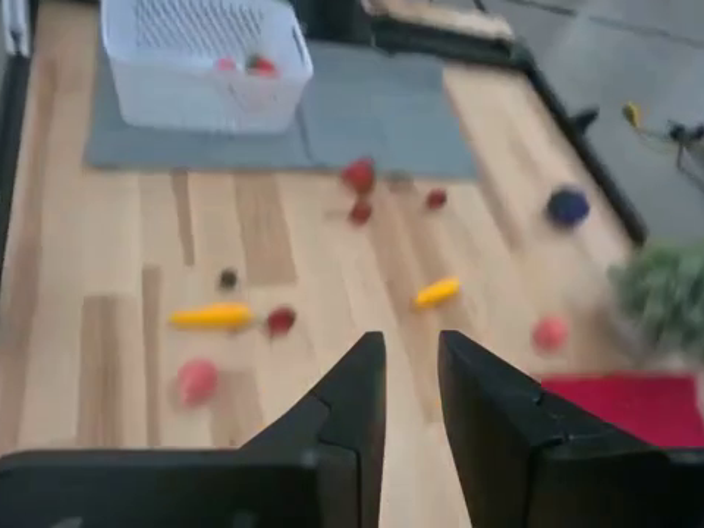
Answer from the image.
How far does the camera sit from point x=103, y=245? 40.7cm
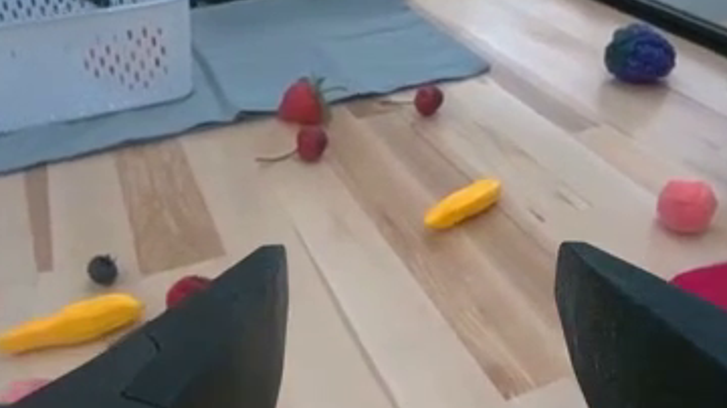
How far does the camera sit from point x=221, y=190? 41.8cm
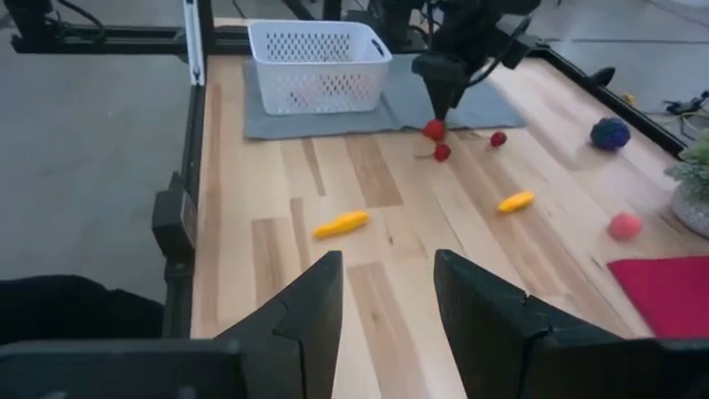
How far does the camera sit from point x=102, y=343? 3.5cm
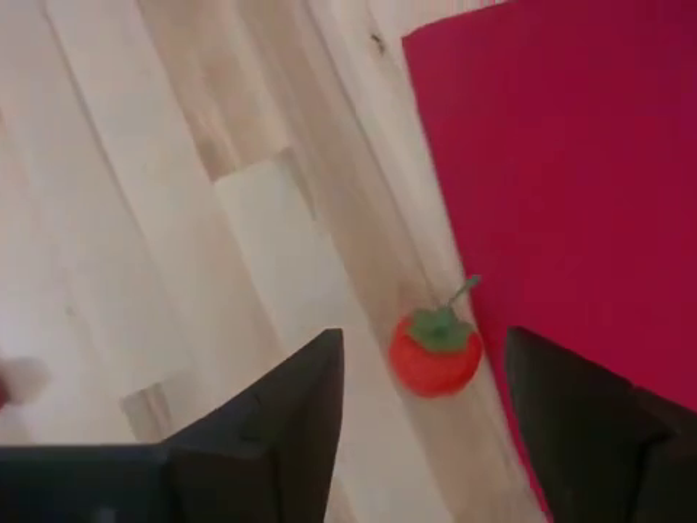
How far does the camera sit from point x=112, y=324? 24.4cm
